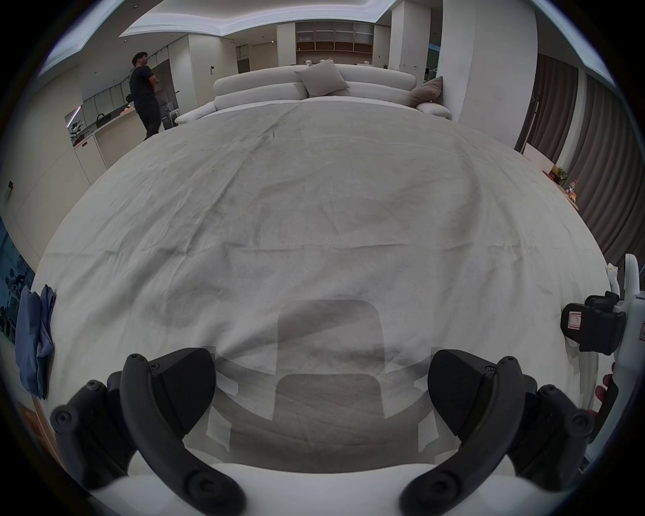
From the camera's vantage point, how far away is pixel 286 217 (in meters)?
0.13

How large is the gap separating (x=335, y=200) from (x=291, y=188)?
4.0 cm

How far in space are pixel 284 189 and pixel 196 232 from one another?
8.0 centimetres

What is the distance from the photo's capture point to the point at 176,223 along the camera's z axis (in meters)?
0.13

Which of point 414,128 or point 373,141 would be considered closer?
point 373,141

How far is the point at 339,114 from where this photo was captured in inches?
13.84

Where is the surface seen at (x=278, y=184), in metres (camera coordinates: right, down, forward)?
(-0.038, -0.065, 0.157)

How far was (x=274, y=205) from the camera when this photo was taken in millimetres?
141

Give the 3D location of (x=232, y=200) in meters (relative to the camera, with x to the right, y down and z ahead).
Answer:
(-0.076, -0.050, 0.146)

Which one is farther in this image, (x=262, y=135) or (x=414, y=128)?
(x=414, y=128)

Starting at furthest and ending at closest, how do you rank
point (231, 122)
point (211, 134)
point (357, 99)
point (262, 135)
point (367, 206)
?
point (357, 99), point (231, 122), point (211, 134), point (262, 135), point (367, 206)

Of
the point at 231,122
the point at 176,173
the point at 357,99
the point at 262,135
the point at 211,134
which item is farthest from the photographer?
the point at 357,99

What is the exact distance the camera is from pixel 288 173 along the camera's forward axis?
0.17m

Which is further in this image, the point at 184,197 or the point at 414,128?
the point at 414,128

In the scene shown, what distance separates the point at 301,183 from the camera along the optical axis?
15.7 cm

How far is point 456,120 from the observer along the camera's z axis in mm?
1069

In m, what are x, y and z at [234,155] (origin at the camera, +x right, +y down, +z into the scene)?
(-0.111, -0.131, 0.203)

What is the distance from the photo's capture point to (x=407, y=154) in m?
0.21

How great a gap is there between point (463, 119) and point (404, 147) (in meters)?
1.68

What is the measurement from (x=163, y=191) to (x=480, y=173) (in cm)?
42.4

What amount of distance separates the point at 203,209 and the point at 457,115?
6.331ft

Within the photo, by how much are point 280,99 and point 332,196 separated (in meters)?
2.22

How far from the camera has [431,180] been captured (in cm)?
17.0
